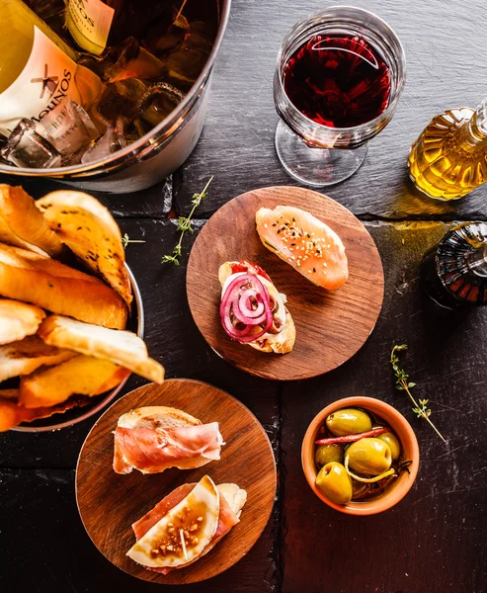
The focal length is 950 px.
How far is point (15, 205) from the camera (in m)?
0.558
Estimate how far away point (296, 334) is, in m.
0.772
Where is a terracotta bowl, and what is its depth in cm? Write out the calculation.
Location: (395, 427)
Opposite edges: (321, 411), (405, 494)
Size in pixels = √((405 − 321)² + (494 − 411)²) = 118 px
True size ≈ 9.4 cm
Depth = focal length × true size ÷ size in pixels = 950 × 9.4 ÷ 118 = 75.7 cm
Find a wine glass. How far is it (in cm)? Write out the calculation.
Location: (335, 91)
Opposite edges: (307, 184), (359, 8)
Size in pixels = √((359 − 307)² + (184 − 8)²) = 184 px
True size ≈ 13.9 cm
Depth = focal length × true size ÷ size in pixels = 950 × 13.9 ÷ 184 = 71.8 cm
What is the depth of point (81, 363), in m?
0.583
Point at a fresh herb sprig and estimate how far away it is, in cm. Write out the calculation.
Location: (409, 386)
Opposite edges: (392, 348), (444, 441)
Size in pixels = √((444 − 392)² + (441 − 348)²) = 107 px
True size ≈ 8.9 cm
Depth = focal length × true size ÷ size in pixels = 950 × 8.9 ÷ 107 = 79.0 cm
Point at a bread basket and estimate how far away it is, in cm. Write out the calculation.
Location: (102, 398)
Opposite edges: (50, 430), (141, 297)
Size in pixels = √((141 − 50)² + (430 − 297)²) = 161 px
True size ≈ 10.8 cm
Depth = focal length × true size ÷ size in pixels = 950 × 10.8 ÷ 161 = 63.7 cm
